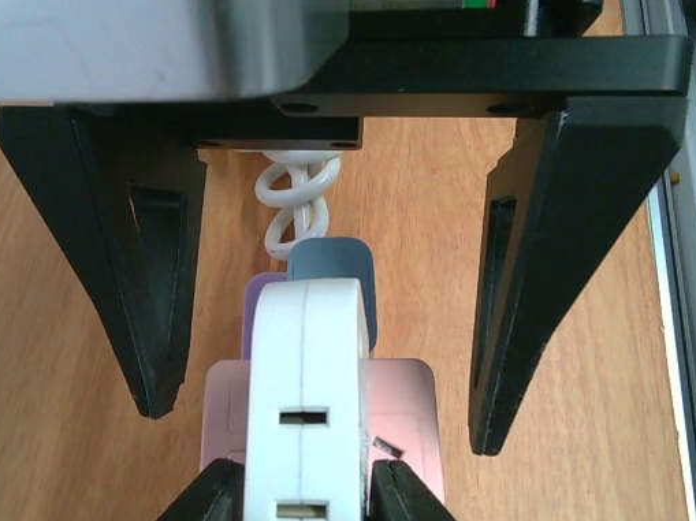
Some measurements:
Operator: With one ping from a sonar on the camera, would it pick up the echo off the white flat plug at (304,372) after the one off the pink socket block at (399,399)?
Robot: no
Operator: If an editor dragged the two together until they overlapped, respecting occlusion by depth, which of the white flat plug at (304,372) or the pink socket block at (399,399) would get covered?
Robot: the pink socket block
